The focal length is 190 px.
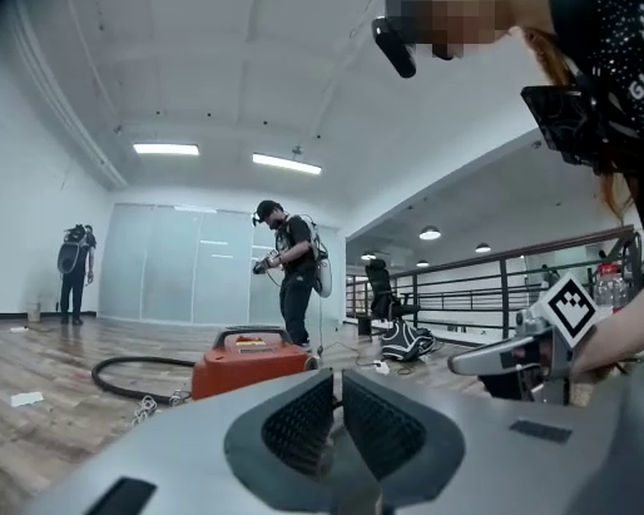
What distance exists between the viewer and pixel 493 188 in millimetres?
3464

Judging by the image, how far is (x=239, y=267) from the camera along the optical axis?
382.1cm

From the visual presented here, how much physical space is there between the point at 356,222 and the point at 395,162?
5.325 ft

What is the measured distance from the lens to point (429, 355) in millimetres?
1457

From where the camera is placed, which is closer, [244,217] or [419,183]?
[419,183]

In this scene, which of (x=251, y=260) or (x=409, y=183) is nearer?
(x=409, y=183)

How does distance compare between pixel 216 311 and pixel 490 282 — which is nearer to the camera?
pixel 490 282

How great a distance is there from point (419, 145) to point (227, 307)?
4.583 meters

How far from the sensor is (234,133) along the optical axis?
3.179 m

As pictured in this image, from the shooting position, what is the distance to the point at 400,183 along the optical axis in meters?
3.068

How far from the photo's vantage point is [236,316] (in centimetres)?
359.8

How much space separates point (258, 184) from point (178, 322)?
3.399m

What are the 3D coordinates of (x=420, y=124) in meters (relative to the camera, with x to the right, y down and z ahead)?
(1.583, -2.281, 2.607)

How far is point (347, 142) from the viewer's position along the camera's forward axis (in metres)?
3.654

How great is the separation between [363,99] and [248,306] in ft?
14.449

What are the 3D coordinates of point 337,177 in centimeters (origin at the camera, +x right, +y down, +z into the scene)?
(38.1, -209.6, 475.7)

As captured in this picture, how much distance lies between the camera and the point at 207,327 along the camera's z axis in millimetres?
3227

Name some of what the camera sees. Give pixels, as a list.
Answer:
- red vacuum cleaner [246,357]
